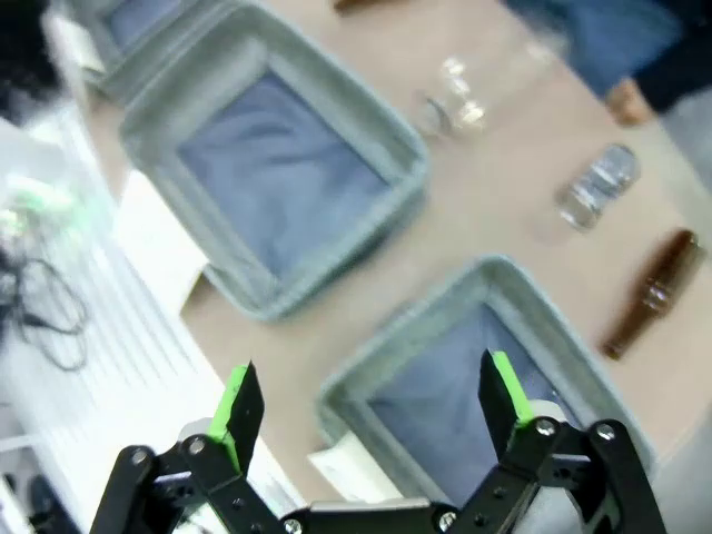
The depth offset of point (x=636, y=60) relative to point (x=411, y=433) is 6.4 centimetres.
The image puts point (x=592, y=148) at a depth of 43.6 centimetres.
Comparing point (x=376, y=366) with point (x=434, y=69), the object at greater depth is point (x=434, y=69).
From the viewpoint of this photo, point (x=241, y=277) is 42.4 centimetres away.
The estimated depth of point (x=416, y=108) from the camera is 45.3 centimetres.
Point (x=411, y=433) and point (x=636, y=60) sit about 63.8 centimetres from each other.
